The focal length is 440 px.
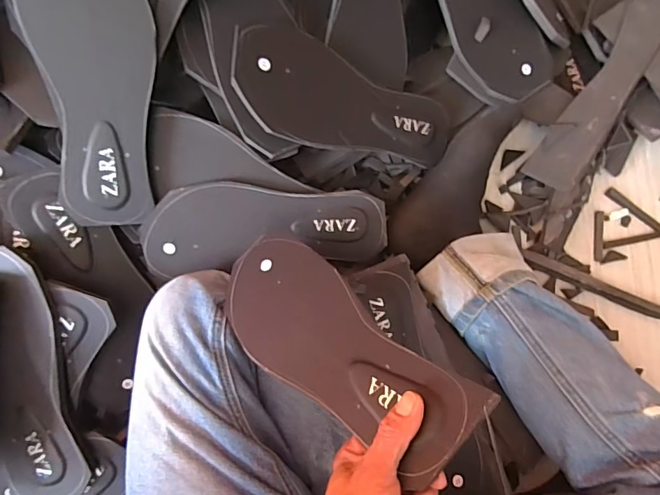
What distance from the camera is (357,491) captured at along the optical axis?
25.6cm

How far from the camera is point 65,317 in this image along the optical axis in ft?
1.420

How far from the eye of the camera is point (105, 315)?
1.432 ft

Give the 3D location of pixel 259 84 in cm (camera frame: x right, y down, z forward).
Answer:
(-6.7, -15.7, 44.5)

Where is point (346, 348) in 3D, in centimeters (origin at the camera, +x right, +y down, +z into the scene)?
(1.3, 7.8, 33.5)

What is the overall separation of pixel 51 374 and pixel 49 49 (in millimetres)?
291

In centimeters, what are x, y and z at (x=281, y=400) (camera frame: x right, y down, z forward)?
(-4.5, 14.5, 40.9)

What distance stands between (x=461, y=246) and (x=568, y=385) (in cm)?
17.0

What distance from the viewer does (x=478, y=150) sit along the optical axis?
0.482m

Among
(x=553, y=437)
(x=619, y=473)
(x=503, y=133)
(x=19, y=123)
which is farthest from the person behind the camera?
(x=503, y=133)

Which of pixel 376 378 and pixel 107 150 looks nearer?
pixel 376 378

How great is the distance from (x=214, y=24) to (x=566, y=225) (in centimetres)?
43.5

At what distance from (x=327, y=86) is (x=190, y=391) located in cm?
32.5

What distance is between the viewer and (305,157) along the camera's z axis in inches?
20.16

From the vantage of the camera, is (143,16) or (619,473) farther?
(143,16)

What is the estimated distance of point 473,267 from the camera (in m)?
0.452

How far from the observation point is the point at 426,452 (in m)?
0.269

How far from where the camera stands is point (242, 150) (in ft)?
1.553

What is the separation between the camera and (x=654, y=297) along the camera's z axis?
512 mm

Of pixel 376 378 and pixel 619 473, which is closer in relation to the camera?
pixel 376 378

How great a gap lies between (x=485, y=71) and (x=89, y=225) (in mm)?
464

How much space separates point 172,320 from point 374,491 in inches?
9.15

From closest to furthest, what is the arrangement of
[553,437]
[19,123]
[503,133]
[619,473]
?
1. [619,473]
2. [553,437]
3. [19,123]
4. [503,133]
